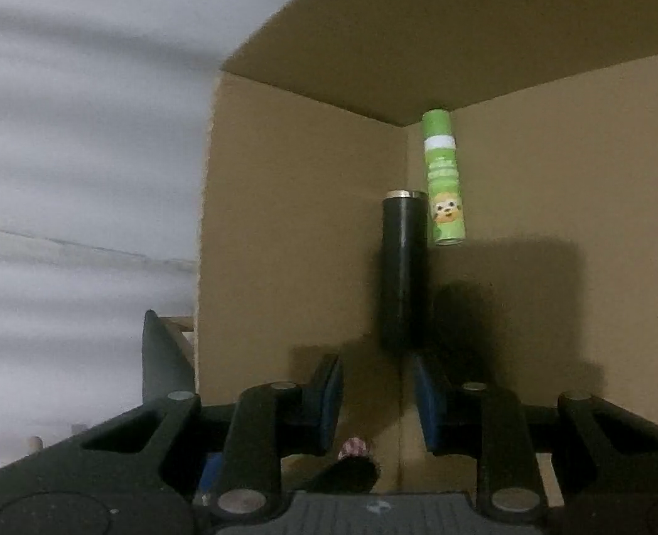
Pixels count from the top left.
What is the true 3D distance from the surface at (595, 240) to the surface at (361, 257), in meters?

About 0.120 meters, straight-line.

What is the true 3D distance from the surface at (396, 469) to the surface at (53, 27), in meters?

About 1.071 meters, straight-line.

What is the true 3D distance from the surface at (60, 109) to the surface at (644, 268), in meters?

About 1.072 meters, straight-line.

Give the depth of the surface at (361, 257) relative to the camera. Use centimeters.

About 24.4 centimeters.

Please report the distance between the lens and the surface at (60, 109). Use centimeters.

The surface at (60, 109) sits about 86.5 centimeters away.

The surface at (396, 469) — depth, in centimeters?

24.3 centimeters.

